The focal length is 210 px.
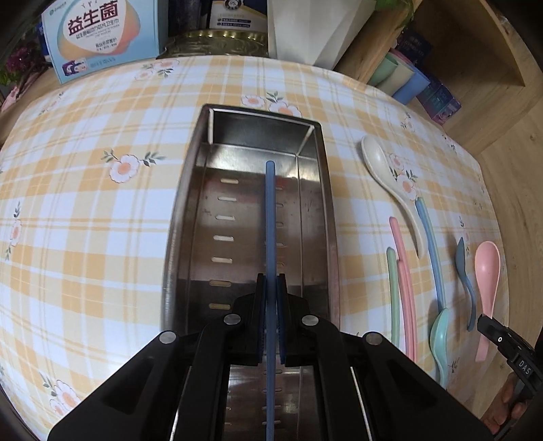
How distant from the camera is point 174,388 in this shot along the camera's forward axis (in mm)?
51

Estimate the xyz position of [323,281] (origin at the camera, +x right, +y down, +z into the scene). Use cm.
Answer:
(3.2, 3.4, 12.1)

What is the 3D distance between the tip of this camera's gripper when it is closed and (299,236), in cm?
4.6

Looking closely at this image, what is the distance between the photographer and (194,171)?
12.3cm

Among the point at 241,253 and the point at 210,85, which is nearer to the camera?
the point at 241,253

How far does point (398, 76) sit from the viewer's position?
0.282 meters

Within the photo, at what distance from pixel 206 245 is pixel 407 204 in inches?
7.67

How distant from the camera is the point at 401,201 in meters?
0.186

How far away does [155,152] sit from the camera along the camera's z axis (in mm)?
159

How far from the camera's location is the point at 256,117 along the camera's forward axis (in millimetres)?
149

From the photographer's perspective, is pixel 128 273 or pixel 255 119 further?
pixel 255 119

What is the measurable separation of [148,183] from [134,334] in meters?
0.118

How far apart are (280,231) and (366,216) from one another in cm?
8.9

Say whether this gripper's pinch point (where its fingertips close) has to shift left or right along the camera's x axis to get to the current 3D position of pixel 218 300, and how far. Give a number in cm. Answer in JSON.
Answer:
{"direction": "left", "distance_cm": 3.5}

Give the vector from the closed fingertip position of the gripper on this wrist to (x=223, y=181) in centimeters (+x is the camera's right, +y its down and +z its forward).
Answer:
(-3.7, -7.1, 3.4)

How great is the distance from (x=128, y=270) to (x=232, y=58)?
1.008 feet

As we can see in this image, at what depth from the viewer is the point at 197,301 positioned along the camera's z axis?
128mm

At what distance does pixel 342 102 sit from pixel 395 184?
0.466 ft

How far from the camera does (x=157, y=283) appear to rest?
0.413 feet

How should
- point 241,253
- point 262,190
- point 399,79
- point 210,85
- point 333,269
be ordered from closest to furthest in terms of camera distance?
point 333,269 < point 241,253 < point 262,190 < point 210,85 < point 399,79

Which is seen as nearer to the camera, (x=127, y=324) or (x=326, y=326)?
(x=326, y=326)

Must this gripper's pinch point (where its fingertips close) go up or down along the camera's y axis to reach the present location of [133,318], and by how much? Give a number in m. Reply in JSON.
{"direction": "down", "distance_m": 0.030}

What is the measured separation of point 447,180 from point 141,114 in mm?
474

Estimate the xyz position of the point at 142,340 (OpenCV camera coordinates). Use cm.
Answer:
(-8.8, 8.0, 10.9)

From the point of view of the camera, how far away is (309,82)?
0.790 ft

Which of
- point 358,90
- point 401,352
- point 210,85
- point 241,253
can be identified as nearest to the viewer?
point 401,352

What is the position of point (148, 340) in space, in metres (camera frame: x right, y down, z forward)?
(-0.084, 0.079, 0.110)
